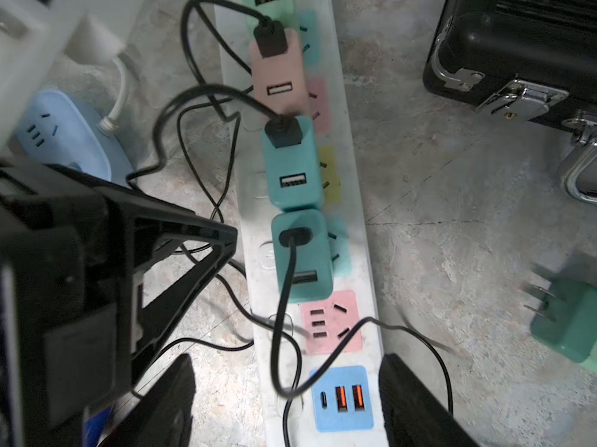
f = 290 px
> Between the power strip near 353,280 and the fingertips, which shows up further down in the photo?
The fingertips are further down in the photo.
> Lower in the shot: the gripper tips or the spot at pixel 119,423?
In the shot, the spot at pixel 119,423 appears lower than the gripper tips.
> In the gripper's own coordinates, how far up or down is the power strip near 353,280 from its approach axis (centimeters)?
Go 2.6cm down.
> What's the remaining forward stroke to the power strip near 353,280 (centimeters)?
7.5cm.
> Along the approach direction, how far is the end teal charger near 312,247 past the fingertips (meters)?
0.049m or so.
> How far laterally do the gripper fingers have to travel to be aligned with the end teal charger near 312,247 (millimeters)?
My estimate is 13mm right.
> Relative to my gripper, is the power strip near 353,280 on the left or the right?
Right, no doubt.
